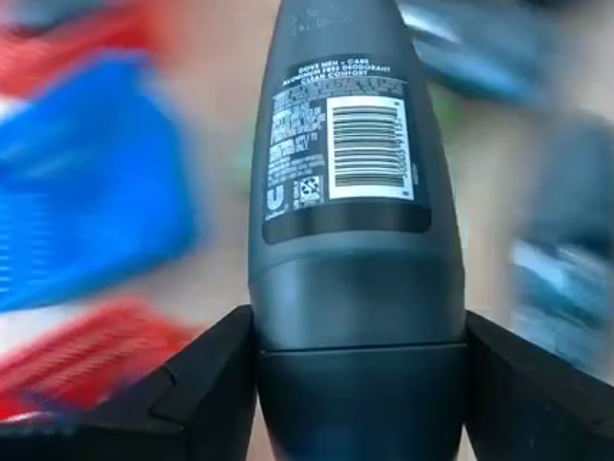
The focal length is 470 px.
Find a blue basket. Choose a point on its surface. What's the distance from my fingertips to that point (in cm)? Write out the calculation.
Where the fingertips would meet: at (353, 328), depth ≈ 11.0 cm
Blue basket: at (69, 213), depth ≈ 29.3 cm
Ahead = object depth − fingertip depth = 29.3 − 11.0 = 18.3 cm
Right of the fingertips ≈ -16.3 cm
Down from the fingertips ≈ -4.1 cm
Distance = √(ahead² + right² + down²) = √(18.3² + (-16.3)² + (-4.1)²) = 24.8 cm
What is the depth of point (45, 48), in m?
0.283
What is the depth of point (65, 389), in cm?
23.0
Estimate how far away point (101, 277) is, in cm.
25.2
